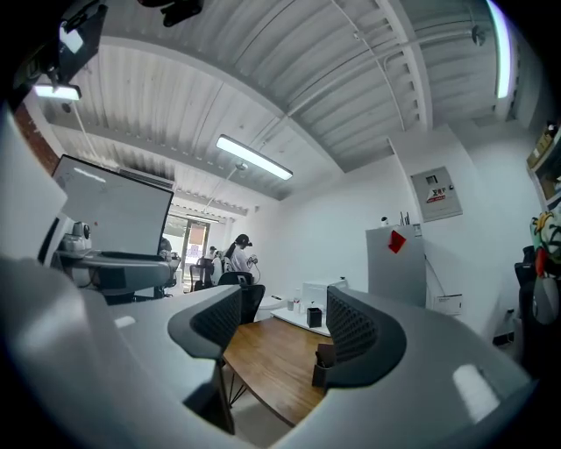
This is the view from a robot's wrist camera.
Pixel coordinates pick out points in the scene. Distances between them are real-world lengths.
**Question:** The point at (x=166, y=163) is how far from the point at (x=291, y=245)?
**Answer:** Approximately 3.04m.

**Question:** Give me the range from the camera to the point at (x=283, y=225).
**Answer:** Approximately 2.83m.

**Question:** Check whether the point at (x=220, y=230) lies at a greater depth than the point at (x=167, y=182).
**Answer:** Yes.

